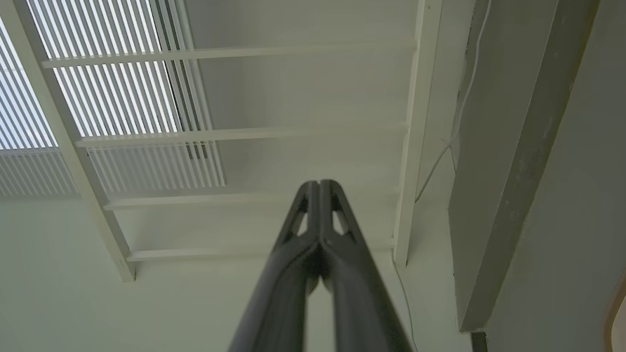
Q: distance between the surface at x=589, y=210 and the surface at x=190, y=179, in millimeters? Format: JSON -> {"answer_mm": 963}
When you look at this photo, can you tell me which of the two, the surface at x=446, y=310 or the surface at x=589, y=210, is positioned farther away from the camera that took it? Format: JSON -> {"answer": "surface at x=446, y=310"}
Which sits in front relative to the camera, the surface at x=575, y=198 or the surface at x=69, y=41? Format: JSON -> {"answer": "surface at x=575, y=198"}
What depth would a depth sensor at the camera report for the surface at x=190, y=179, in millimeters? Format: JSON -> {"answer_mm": 1032}
